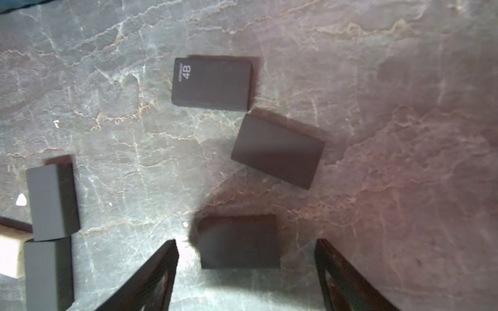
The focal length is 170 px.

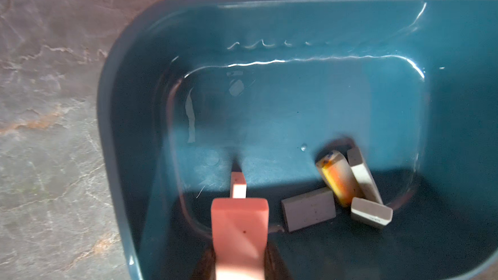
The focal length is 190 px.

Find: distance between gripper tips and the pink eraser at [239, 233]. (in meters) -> Distance is 0.017 metres.
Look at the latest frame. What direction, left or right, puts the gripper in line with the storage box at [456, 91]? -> Right.
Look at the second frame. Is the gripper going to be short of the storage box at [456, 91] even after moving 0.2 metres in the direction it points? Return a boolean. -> false
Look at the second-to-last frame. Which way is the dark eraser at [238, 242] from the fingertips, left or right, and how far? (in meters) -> Best guess: 0.005 metres to the left.
